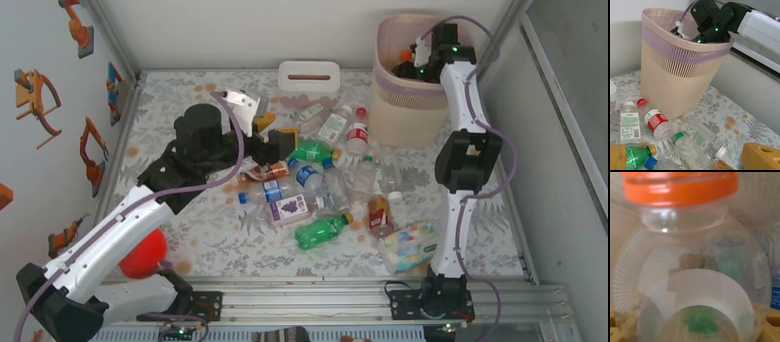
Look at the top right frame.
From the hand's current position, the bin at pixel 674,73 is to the left.
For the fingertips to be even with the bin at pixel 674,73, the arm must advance 334 millimeters.
